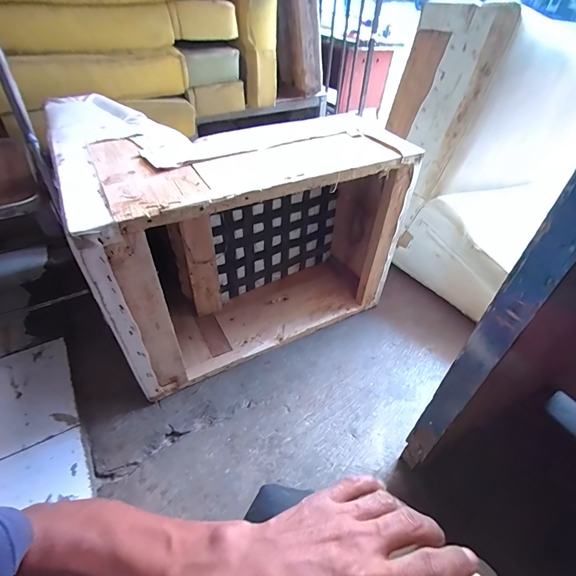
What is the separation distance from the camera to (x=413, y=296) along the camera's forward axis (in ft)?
3.724

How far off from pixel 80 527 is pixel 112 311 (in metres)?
0.397

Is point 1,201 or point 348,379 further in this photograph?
point 348,379

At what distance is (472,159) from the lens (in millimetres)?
1024

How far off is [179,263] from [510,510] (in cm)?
96.5

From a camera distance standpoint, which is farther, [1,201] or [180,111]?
[180,111]

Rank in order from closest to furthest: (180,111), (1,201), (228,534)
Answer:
1. (228,534)
2. (1,201)
3. (180,111)

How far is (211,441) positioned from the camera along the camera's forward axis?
0.774 metres

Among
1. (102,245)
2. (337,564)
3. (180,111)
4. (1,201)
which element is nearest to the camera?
(337,564)

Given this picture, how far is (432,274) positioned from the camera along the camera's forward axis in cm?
110.7

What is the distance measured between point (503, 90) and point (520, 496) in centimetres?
98.6

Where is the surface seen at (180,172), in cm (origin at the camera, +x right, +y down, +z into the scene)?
(-20.5, -22.2, 65.2)

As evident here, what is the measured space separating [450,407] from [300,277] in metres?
0.654

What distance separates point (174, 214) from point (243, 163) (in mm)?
227

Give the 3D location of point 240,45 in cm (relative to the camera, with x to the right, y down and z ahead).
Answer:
(-16.7, -84.8, 118.7)

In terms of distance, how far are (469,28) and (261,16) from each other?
673 millimetres

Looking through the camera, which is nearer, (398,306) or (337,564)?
(337,564)

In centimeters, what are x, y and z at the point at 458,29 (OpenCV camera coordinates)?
(44.2, -66.9, 87.9)

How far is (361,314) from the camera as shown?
1.072 meters

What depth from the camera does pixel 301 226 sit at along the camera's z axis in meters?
1.057

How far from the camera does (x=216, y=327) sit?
3.191 ft

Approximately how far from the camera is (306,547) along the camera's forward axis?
22.9 cm

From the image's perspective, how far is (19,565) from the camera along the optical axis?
0.829ft
